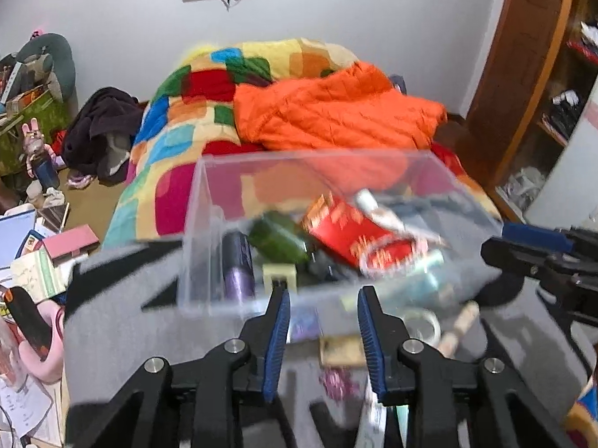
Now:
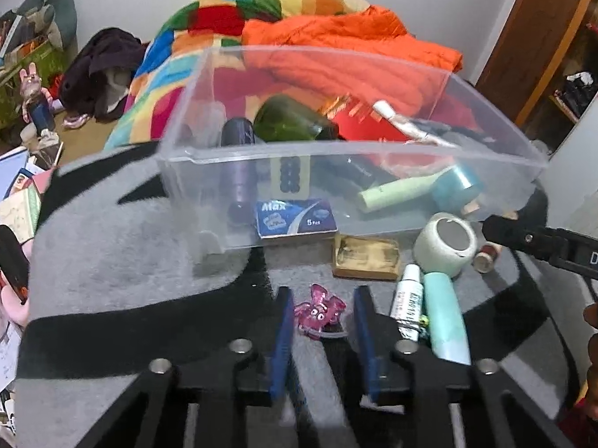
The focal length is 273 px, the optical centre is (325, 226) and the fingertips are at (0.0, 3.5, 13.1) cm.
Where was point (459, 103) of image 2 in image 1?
[438, 180]
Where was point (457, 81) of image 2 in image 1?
[435, 161]
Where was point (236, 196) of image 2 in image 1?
[238, 310]
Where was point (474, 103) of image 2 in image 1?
[449, 186]
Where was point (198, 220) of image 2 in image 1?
[213, 339]
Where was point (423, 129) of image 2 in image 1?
[403, 214]
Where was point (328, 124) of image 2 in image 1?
[312, 239]
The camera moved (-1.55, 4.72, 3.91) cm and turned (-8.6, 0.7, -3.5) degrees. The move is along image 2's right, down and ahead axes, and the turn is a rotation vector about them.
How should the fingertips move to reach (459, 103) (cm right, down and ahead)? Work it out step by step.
Match in image 1: (438, 180)
Lens distortion: too large to triangulate
Depth by eye ≈ 24.5 cm
Right of the camera ≈ 14.3 cm
Down from the camera ≈ -13.1 cm
Offset = (right, down, depth) - fingertips = (14.3, -13.1, 24.5) - (0.0, 3.5, 13.1) = (14.3, -16.6, 11.4) cm
Between the fingers? no
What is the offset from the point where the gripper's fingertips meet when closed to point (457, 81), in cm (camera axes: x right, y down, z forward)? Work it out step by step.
Match in image 1: (435, 161)
Lens distortion: too large to triangulate
Depth by eye ≈ 23.7 cm
Right of the camera ≈ 14.2 cm
Down from the camera ≈ -15.6 cm
Offset = (right, down, depth) - fingertips = (14.2, -15.6, 23.7) - (0.0, 3.5, 13.1) = (14.2, -19.1, 10.6) cm
Between the fingers? no
